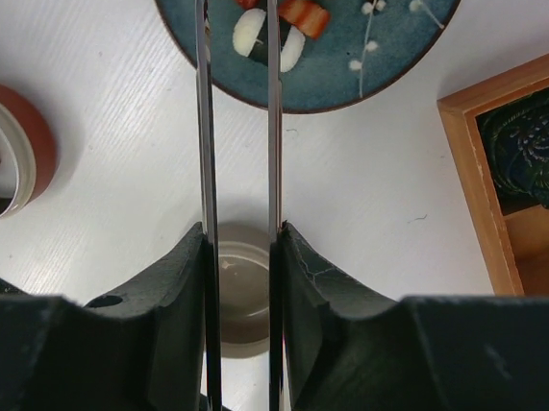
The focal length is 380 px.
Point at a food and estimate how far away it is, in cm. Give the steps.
Pixel: (305, 14)
Edges: (285, 1), (324, 28)
Size in pixels = sqrt((324 - 285)^2 + (28 - 1)^2) = 47 px
True size ≈ 3.2 cm
Depth = focal length * true size / size in pixels = 380 * 3.2 / 47 = 25.9 cm
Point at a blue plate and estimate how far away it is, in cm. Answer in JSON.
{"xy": [341, 68], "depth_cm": 27.3}
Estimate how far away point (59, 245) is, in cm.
37.2
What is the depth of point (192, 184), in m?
0.335
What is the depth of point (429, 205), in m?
0.321
